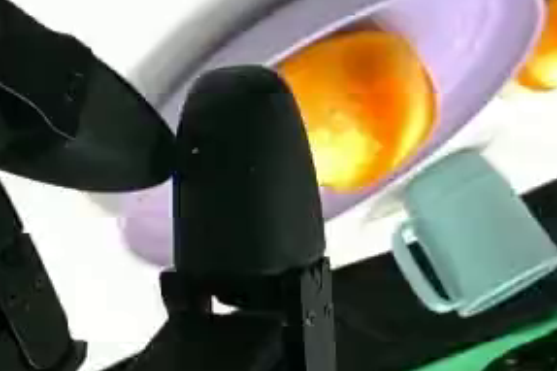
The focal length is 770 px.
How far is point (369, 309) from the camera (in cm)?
100.4
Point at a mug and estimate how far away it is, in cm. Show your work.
Location: (484, 241)
Edges: (405, 280), (518, 198)
Apparent size = √((518 - 405)² + (280 - 198)²) = 140 px
Real size ≈ 9.2 cm
Distance from the camera = focal length · real size / apparent size = 770 · 9.2 / 140 = 50.6 cm
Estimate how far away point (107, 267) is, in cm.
39.6
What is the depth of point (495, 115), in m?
0.480
